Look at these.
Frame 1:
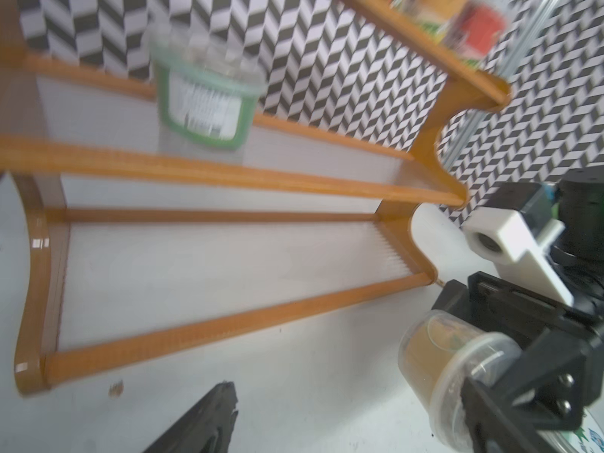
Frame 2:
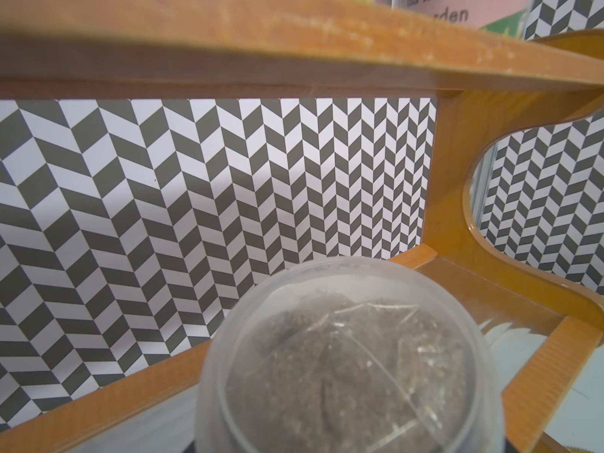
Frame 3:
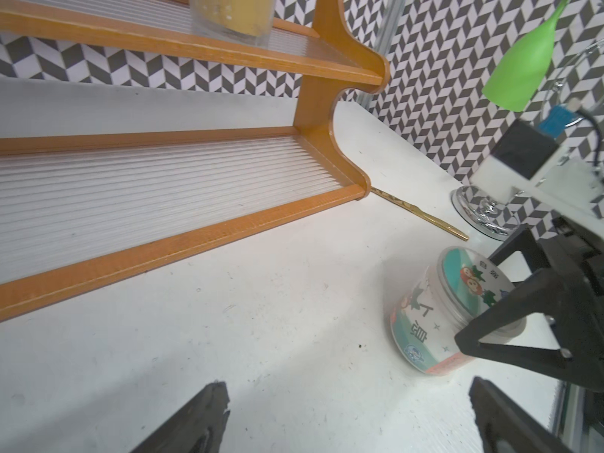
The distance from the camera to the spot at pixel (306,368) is two hundred fourteen millimetres.
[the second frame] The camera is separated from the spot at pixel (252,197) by three hundred sixty-one millimetres.
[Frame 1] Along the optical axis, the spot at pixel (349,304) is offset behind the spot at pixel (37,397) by one hundred fifty-one millimetres.
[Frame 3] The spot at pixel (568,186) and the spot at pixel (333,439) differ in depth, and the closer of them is the spot at pixel (568,186).
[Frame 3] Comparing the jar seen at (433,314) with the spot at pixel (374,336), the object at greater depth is the spot at pixel (374,336).
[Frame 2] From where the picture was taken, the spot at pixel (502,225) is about five hundred thirty-four millimetres away.
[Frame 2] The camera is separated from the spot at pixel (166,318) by three hundred fifty-five millimetres.
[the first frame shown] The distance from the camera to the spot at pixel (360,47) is five hundred twenty-five millimetres.
